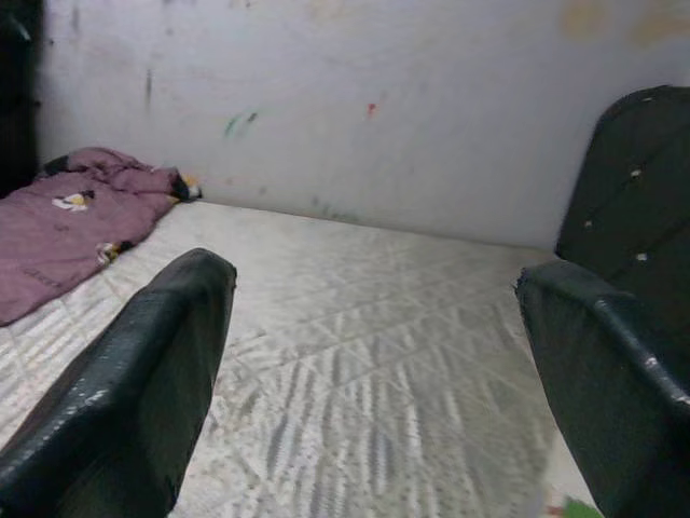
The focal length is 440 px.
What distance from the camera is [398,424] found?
2.188ft

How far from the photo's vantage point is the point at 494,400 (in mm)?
748

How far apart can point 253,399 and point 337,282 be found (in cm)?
44.1

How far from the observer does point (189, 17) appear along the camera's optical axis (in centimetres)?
128.9

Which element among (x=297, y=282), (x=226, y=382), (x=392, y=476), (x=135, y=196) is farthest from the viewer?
(x=135, y=196)

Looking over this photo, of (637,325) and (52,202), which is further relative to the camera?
(52,202)

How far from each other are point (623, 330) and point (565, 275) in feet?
0.07

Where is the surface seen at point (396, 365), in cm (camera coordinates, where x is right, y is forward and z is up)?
(9.5, 79.9, -20.1)

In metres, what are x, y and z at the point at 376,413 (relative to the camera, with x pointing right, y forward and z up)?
(0.051, 0.682, -0.247)

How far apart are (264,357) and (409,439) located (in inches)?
11.04

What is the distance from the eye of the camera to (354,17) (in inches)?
49.71

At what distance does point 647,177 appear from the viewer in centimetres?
106.0

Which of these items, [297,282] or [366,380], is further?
[297,282]

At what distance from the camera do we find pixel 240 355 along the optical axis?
30.09 inches

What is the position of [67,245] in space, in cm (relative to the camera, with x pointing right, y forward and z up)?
(-63.3, 100.1, 2.2)

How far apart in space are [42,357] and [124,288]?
0.23 meters

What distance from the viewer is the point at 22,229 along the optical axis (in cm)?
103.8

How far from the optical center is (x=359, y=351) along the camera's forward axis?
82.1 centimetres

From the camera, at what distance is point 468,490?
1.891 ft

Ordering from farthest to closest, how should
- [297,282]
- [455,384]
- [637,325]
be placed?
[297,282] > [455,384] > [637,325]

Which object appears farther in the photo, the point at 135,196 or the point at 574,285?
the point at 135,196

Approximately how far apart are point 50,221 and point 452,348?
1009 millimetres

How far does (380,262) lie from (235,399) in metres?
0.63
